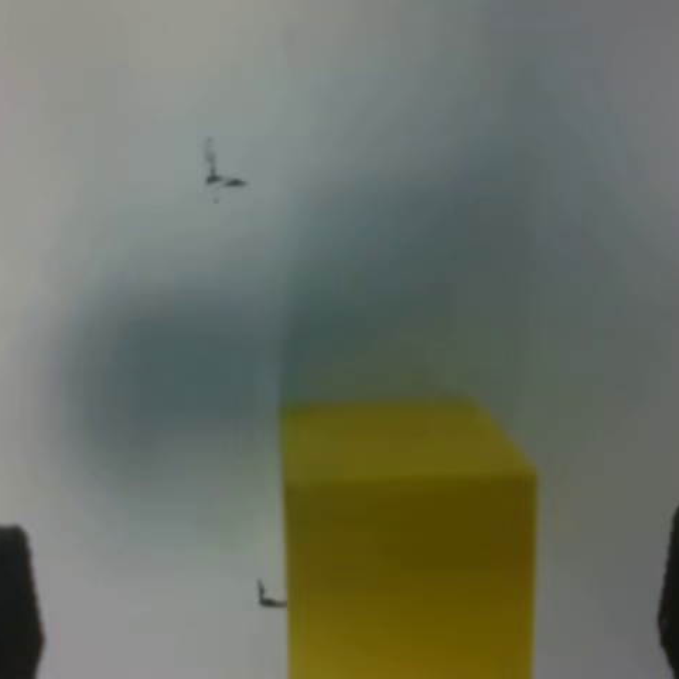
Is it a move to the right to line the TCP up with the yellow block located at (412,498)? Yes.
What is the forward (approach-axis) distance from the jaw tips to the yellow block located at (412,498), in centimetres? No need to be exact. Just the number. 1
